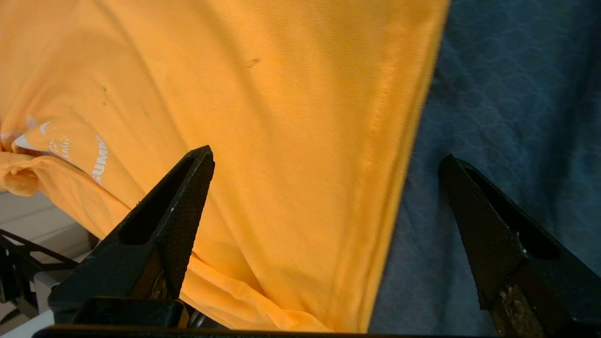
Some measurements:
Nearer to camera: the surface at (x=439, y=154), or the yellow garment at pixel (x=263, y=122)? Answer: surface at (x=439, y=154)
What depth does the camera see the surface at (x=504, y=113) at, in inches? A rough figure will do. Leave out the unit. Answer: 4
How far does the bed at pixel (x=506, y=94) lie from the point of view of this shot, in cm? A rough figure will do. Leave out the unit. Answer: 11
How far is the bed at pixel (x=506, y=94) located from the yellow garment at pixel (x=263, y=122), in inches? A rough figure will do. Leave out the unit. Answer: 4
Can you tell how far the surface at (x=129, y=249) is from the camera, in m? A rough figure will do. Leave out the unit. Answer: 0.07
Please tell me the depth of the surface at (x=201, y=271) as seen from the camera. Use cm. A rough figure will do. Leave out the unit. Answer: 21
